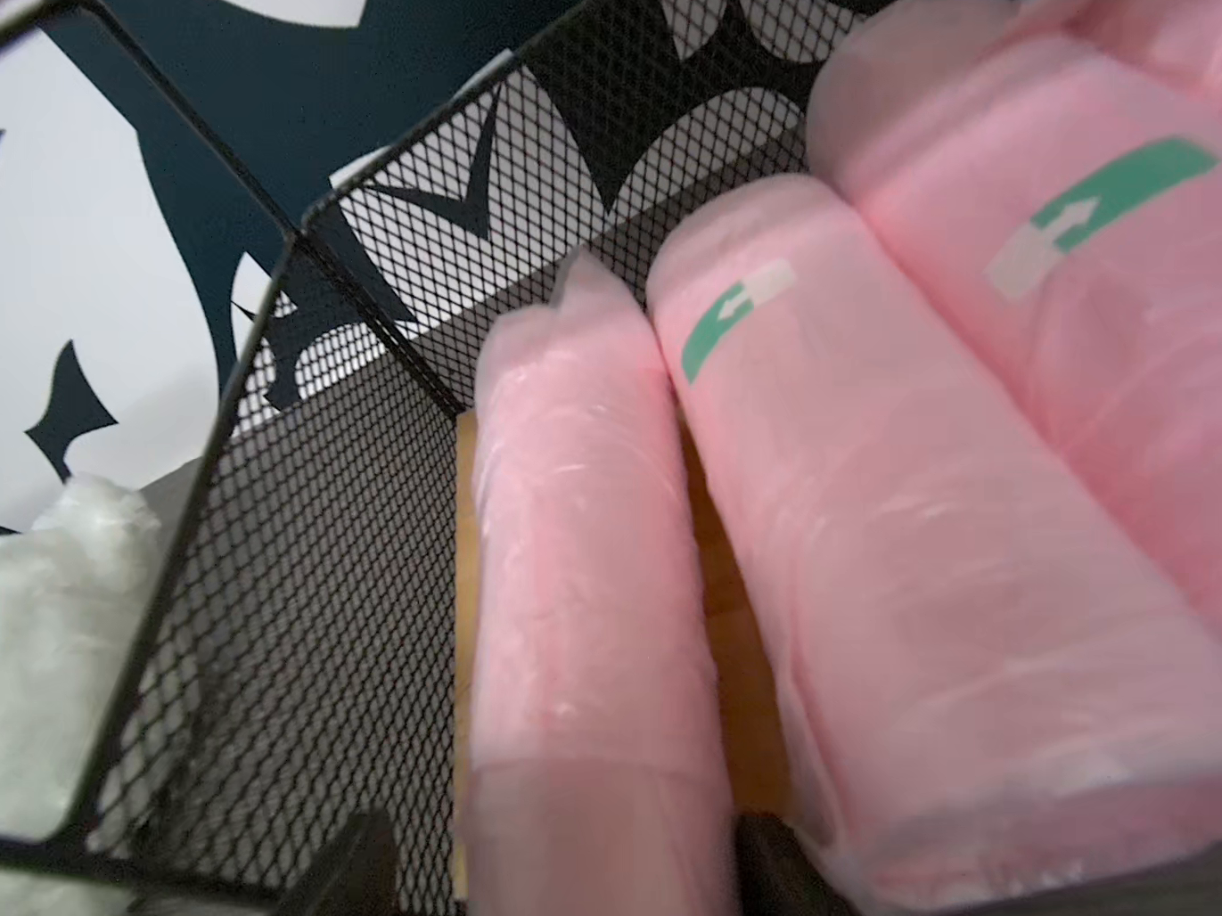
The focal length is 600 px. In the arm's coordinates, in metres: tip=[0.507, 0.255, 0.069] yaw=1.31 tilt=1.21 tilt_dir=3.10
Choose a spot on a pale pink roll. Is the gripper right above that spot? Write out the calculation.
Pale pink roll: pixel (1029, 730)
Going straight down, the gripper lands at: (576, 841)
Error right in the image: about 0.063 m
Error up in the image: about 0.001 m
Image right, in the arm's axes = (cos(yaw), sin(yaw)) = (cos(1.31), sin(1.31)) = (0.258, 0.966)
Image up, in the arm's axes = (-sin(yaw), cos(yaw)) = (-0.966, 0.258)
Move = error right * image right + error up * image up = 0.063 * (0.258, 0.966) + 0.001 * (-0.966, 0.258) = (0.015, 0.061) m
New position = tip + move = (0.507, 0.255) + (0.015, 0.061) = (0.522, 0.316) m
Distance to move = sqrt(0.015^2 + 0.061^2) = 0.063 m
Lined up (within 0.02 m)? 0.063 >= 0.02, so no
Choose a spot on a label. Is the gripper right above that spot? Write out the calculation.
Label: pixel (1160, 166)
Going straight down, the gripper lands at: (576, 841)
Error right in the image: about 0.108 m
Error up in the image: about 0.071 m
Image right, in the arm's axes = (cos(yaw), sin(yaw)) = (cos(1.31), sin(1.31)) = (0.258, 0.966)
Image up, in the arm's axes = (-sin(yaw), cos(yaw)) = (-0.966, 0.258)
Move = error right * image right + error up * image up = 0.108 * (0.258, 0.966) + 0.071 * (-0.966, 0.258) = (-0.041, 0.123) m
New position = tip + move = (0.507, 0.255) + (-0.041, 0.123) = (0.466, 0.378) m
Distance to move = sqrt((-0.041)^2 + 0.123^2) = 0.130 m
Lined up (within 0.02 m)? 0.130 >= 0.02, so no
